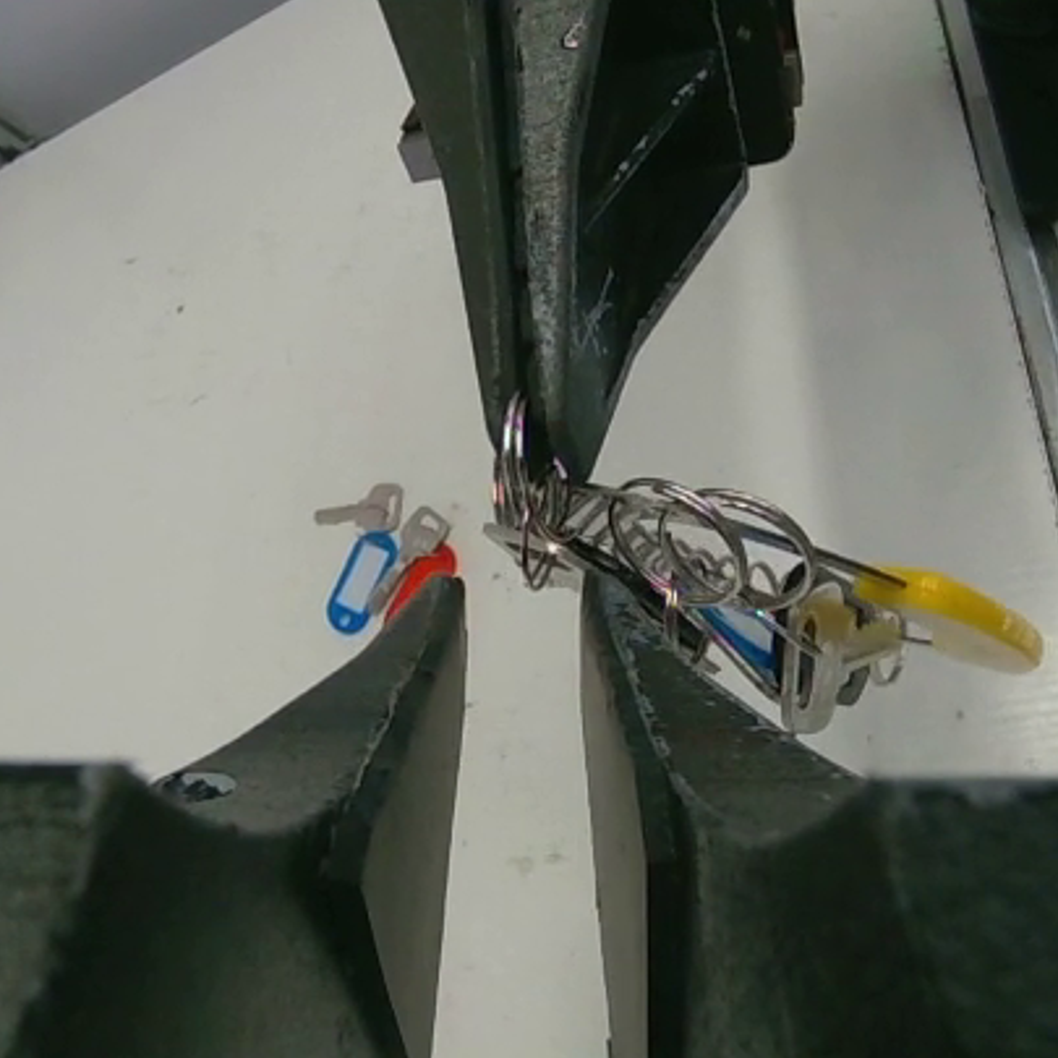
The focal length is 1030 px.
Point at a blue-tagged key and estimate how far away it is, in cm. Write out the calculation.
Position in the image: (372, 560)
Edges: (340, 630), (383, 532)
Apparent size = sqrt((383 - 340)^2 + (630 - 532)^2) = 107 px
Real size ≈ 4.8 cm
Depth = focal length * real size / apparent size = 1030 * 4.8 / 107 = 46.2 cm
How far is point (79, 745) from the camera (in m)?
0.531
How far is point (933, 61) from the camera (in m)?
0.408
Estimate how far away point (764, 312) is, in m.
0.409
